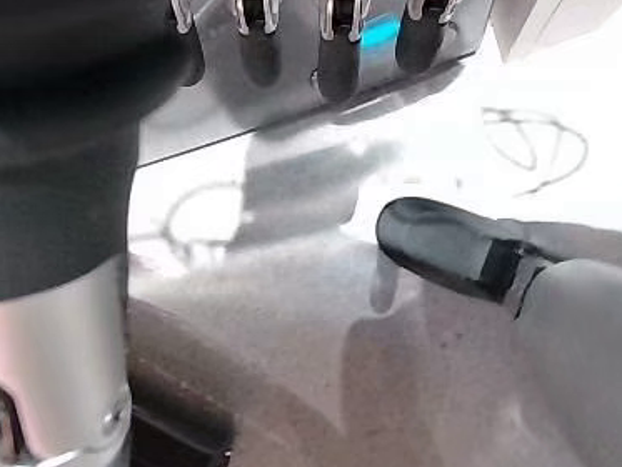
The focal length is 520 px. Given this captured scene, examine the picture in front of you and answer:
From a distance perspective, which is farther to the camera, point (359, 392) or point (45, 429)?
point (359, 392)

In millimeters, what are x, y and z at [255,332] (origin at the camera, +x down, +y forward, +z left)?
(106, 566, 60)

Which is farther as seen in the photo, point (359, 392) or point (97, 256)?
point (359, 392)

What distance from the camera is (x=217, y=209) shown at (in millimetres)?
575

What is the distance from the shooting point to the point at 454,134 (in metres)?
0.556

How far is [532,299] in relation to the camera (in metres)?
0.313

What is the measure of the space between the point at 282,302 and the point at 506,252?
0.744 feet

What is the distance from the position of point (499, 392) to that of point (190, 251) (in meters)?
0.348

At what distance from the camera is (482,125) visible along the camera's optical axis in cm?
55.3

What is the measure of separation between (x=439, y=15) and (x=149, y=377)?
521 millimetres

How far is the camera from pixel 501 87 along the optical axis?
0.551 m

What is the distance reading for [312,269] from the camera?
0.564 meters

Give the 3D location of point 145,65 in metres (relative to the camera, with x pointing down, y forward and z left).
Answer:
(-0.019, 0.058, 0.019)

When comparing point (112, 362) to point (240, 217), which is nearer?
point (112, 362)

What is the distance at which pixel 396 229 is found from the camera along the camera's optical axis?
532 mm

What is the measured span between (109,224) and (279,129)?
0.518 metres

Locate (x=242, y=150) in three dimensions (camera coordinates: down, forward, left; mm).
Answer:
(-92, 575, 76)

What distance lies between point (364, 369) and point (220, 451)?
0.541 ft

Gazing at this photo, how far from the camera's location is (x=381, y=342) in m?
0.556

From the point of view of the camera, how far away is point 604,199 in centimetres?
53.9

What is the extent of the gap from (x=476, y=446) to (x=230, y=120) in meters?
0.406
